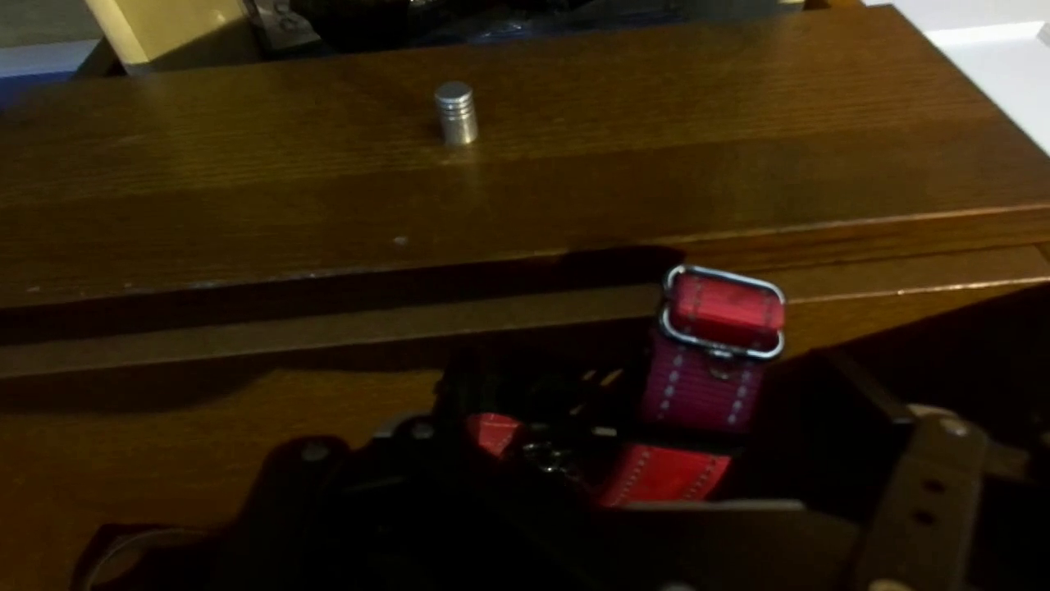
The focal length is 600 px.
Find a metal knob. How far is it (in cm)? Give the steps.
Location: (454, 95)
Opposite edges: (451, 81), (461, 144)
Size in pixels = √((461 - 451)² + (144 - 81)²) = 64 px
True size ≈ 2.0 cm
Distance = focal length · true size / size in pixels = 600 · 2.0 / 64 = 18.8 cm
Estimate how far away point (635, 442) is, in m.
0.15
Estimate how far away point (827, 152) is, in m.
0.18
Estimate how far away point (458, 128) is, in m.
0.19
